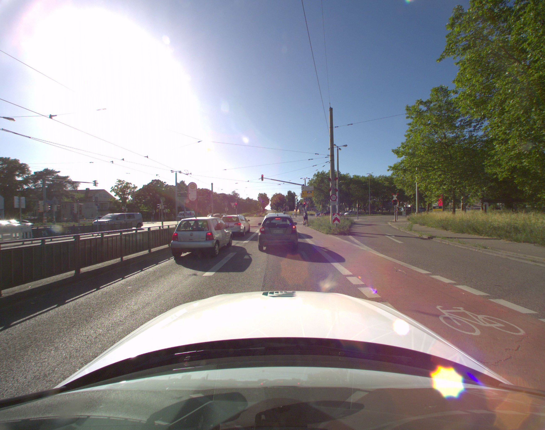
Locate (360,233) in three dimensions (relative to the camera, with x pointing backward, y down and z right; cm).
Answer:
(-1497, 142, 614)

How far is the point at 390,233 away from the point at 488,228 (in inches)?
201

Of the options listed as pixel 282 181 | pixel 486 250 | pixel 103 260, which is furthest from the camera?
pixel 282 181

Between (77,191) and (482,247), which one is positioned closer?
(482,247)

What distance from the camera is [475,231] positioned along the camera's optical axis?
454 inches

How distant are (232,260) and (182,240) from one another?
78.0 inches

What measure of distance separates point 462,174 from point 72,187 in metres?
94.0

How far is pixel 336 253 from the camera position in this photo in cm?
774

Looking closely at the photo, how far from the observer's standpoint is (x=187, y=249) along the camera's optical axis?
7.08m

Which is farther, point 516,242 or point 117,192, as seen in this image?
point 117,192

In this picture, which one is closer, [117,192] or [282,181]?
[282,181]

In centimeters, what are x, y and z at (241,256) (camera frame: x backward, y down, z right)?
(-723, 151, -123)

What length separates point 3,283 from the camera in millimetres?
3705

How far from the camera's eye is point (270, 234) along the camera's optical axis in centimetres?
814

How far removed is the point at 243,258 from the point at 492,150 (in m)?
16.9

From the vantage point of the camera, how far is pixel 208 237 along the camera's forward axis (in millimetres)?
7212

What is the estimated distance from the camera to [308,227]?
21.9 meters

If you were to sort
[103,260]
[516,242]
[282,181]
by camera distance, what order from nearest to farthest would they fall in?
[103,260], [516,242], [282,181]

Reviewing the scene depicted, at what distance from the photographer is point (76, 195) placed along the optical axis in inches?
2908

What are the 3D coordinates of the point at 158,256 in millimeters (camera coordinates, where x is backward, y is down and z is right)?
(-7502, 1559, -4334)

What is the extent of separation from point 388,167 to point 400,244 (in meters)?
17.2

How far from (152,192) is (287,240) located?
7220 cm

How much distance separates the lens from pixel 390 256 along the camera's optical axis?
702cm
